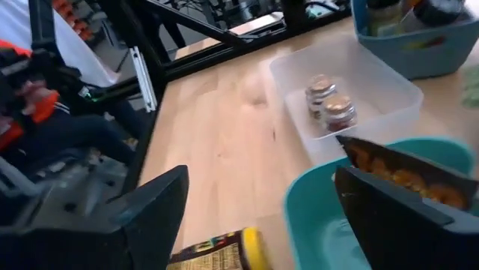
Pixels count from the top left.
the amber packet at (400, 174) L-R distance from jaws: Right by 0.089 m.
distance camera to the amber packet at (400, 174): 0.147 m.
